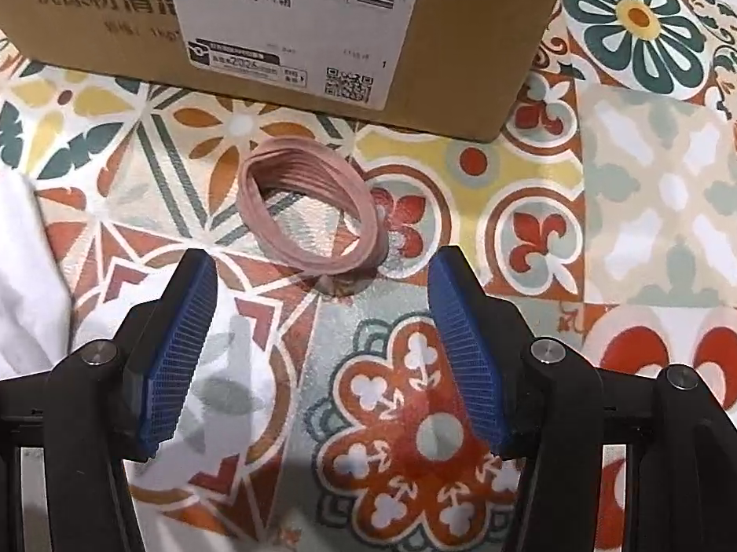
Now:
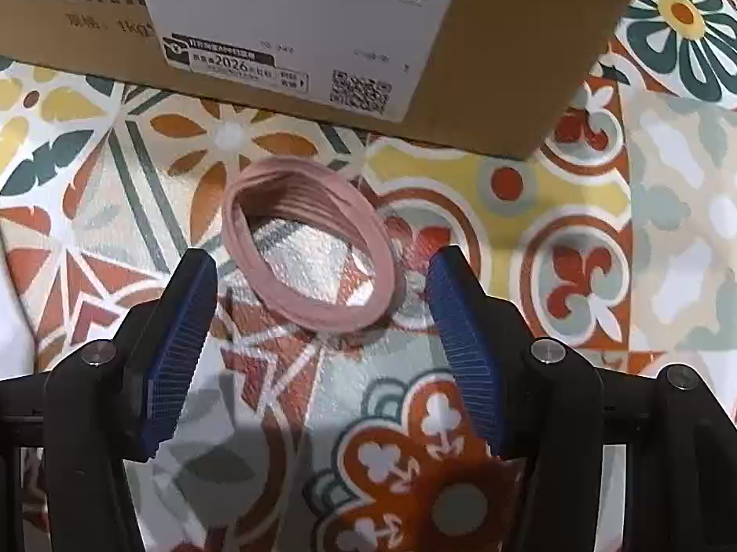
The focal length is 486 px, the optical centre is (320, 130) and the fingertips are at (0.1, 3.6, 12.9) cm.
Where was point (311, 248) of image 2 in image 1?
[310, 214]
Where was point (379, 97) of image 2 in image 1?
[364, 89]
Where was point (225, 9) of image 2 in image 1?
[240, 19]
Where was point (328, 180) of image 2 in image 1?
[325, 156]
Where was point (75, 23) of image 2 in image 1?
[112, 29]
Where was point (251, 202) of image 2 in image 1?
[262, 175]
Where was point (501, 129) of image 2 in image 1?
[463, 115]
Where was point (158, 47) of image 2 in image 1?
[183, 50]
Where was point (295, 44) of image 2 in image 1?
[297, 46]
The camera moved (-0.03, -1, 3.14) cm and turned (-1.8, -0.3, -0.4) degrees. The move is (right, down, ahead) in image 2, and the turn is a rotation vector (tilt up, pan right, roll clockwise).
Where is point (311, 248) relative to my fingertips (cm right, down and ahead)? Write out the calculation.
Same point in image 1: (310, 214)
Lens distortion: small
Corrected for the turn = (310, 214) rotated by (1.8, 0.3, 0.4) degrees = (312, 198)
Disparity in y = 198 − 248 = -50 px
Pixels from centre = 198 − 130 = 68 px
Depth = (focal length × move down − pixels from centre × move ahead) / disparity = (486 × (-1) − 68 × 3.14) / (-50) = (-486 − 213.52) / (-50) = -699.52 / (-50) = 14.0 cm
Right of the camera = (x − centre x) × depth / focal length = (311 − 320) × 14.0 / 486 = -0.3 cm
Down from the camera = (y − centre y) × depth / focal length = (248 − 130) × 14.0 / 486 = 3.4 cm
Offset = (right, down, depth) − fingertips = (-0.3, 3.4, 14.0) − (0.1, 3.6, 12.9) = (-0.4, -0.2, 1.1) cm
Would the fingertips close on that exact spot? maybe
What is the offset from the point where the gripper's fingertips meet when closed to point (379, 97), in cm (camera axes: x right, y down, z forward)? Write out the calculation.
Same point in image 1: (364, 89)
Lens distortion: small
Corrected for the turn = (364, 89) rotated by (1.8, 0.3, 0.4) degrees = (367, 74)
Disparity in y = 74 − 97 = -23 px
Pixels from centre = 74 − 130 = -56 px
Depth = (focal length × move down − pixels from centre × move ahead) / disparity = (486 × (-1) − (-56) × 3.14) / (-23) = (-486 − (-175.84)) / (-23) = -310.16 / (-23) = 13.5 cm
Right of the camera = (x − centre x) × depth / focal length = (379 − 320) × 13.5 / 486 = 1.6 cm
Down from the camera = (y − centre y) × depth / focal length = (97 − 130) × 13.5 / 486 = -0.9 cm
Offset = (right, down, depth) − fingertips = (1.6, -0.9, 13.5) − (0.1, 3.6, 12.9) = (1.5, -4.5, 0.6) cm
Would the fingertips close on that exact spot? no
